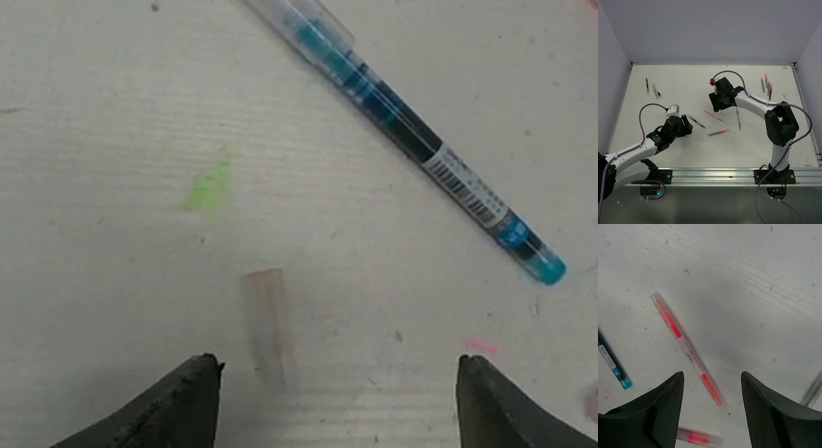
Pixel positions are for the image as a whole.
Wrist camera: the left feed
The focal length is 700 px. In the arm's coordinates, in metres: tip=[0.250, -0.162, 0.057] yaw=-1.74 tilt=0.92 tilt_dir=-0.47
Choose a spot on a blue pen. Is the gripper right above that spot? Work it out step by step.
Blue pen: pixel (387, 125)
Spot straight below the gripper: (282, 344)
Gap right in the picture: about 0.029 m
Gap up in the picture: about 0.063 m
Picture right, in the arm's axes = (cos(yaw), sin(yaw)) = (cos(-1.74), sin(-1.74)) = (-0.168, -0.986)
Picture up, in the arm's axes = (-sin(yaw), cos(yaw)) = (0.986, -0.168)
Move = gap right * picture right + gap up * picture up = 0.029 * (-0.168, -0.986) + 0.063 * (0.986, -0.168) = (0.057, -0.039) m
Goal = tip + move = (0.250, -0.162) + (0.057, -0.039) = (0.307, -0.201) m
Distance to move = sqrt(0.057^2 + (-0.039)^2) = 0.069 m
Lined up (within 0.02 m)? 0.069 >= 0.02, so no
